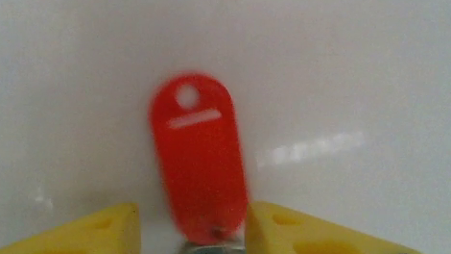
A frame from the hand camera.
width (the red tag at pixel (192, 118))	2 centimeters
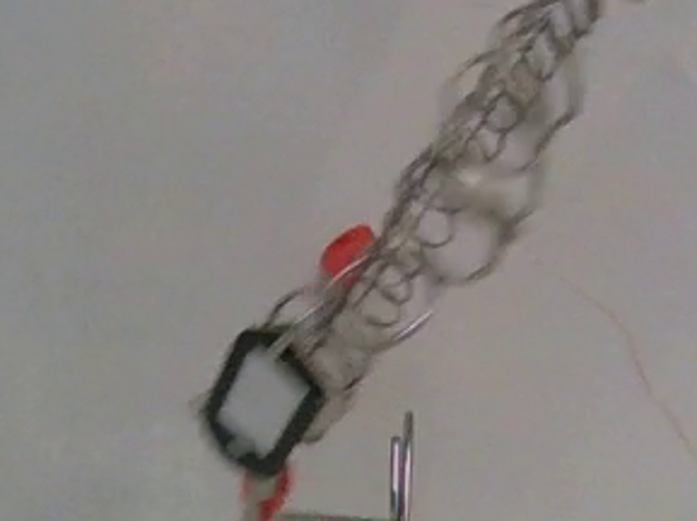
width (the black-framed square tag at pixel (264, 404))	2 centimeters
